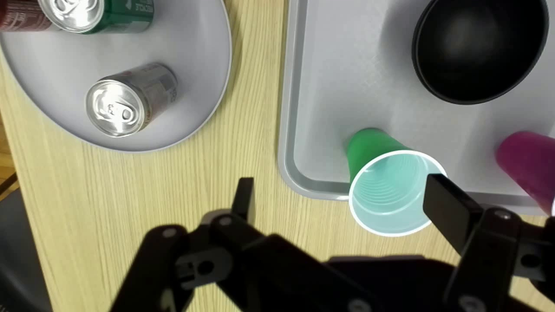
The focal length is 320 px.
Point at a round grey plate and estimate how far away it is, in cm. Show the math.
Location: (58, 60)
Endpoints: (33, 101), (231, 59)
Apparent span = sqrt((231 - 33)**2 + (101 - 59)**2) = 202 px
Physical span ~ 24.8 cm
Distance = focal length * physical span / apparent span = 320 * 24.8 / 202 = 39.3 cm
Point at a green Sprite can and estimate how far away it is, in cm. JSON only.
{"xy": [83, 16], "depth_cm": 26.1}
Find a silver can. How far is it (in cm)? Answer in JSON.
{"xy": [132, 94], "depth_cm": 28.5}
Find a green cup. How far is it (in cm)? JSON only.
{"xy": [390, 168], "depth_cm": 39.0}
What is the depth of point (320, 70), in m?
0.374
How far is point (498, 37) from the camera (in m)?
0.337
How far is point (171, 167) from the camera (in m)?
0.428
